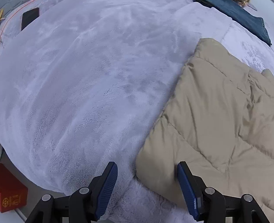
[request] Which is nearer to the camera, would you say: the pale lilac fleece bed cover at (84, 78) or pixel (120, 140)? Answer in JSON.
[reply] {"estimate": "pixel (120, 140)"}
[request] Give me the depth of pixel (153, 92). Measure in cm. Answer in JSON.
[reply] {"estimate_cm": 19.4}
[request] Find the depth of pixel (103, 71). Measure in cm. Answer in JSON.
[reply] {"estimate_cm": 20.0}
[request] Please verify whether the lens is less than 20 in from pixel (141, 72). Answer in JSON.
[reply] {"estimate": true}
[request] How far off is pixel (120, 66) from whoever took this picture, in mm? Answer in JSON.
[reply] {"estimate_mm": 207}
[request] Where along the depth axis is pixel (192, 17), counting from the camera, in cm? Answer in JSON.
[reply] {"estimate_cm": 29.2}
